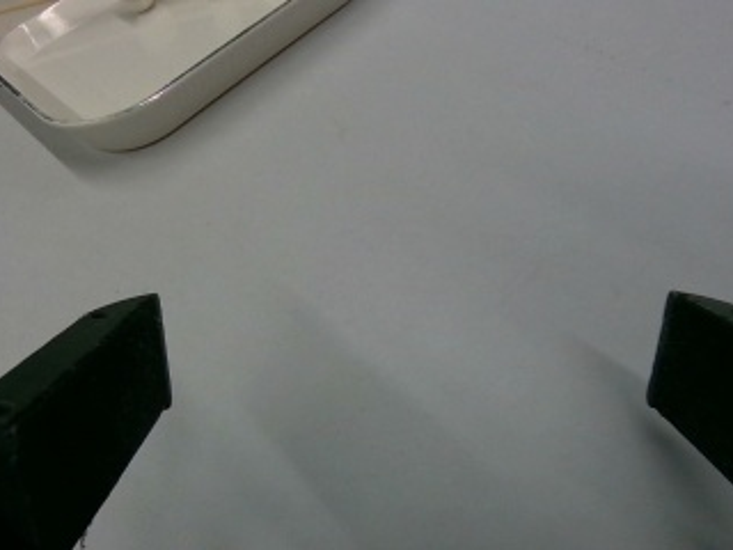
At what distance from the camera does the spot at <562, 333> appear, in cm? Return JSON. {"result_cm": 11.3}
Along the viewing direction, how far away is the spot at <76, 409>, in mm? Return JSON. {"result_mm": 63}
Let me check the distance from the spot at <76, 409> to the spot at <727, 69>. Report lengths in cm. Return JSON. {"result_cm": 18.8}
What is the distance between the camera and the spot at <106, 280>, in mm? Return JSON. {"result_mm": 143}
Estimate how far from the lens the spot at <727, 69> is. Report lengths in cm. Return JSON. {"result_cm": 15.0}
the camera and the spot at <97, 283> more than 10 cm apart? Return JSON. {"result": true}
